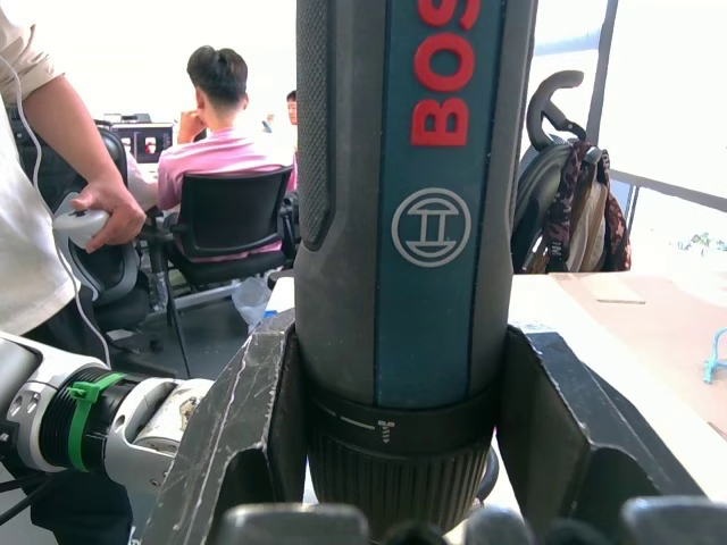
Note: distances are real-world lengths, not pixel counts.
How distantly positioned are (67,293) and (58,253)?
6.0 centimetres

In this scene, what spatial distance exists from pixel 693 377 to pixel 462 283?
1.523ft

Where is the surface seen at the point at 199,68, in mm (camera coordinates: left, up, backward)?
(522, 638, -1392)

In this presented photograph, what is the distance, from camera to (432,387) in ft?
0.23

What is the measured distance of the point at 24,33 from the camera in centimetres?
58.2

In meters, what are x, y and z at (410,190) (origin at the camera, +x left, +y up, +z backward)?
(-0.007, 0.011, -0.062)

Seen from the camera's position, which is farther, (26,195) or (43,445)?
(26,195)

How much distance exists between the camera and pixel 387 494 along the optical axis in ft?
0.26

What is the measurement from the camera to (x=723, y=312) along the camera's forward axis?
0.53 m

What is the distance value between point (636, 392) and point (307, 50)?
0.44 metres

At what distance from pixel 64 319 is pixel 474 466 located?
2.384ft

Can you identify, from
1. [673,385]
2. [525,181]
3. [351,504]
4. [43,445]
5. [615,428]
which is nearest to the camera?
[615,428]

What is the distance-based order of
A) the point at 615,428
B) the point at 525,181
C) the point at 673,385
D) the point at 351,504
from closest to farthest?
the point at 615,428 < the point at 351,504 < the point at 673,385 < the point at 525,181

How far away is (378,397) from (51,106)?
76.6 centimetres

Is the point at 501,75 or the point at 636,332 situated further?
the point at 636,332

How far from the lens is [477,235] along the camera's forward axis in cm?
6.5

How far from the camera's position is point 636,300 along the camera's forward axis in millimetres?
575

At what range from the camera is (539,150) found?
88.3cm

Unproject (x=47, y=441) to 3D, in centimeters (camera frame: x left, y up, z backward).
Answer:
(16.1, -8.7, -22.2)

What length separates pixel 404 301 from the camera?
0.07 meters

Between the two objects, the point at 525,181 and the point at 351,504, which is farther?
the point at 525,181

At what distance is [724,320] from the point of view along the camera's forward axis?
0.51m

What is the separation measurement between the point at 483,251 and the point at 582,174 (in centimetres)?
95.6
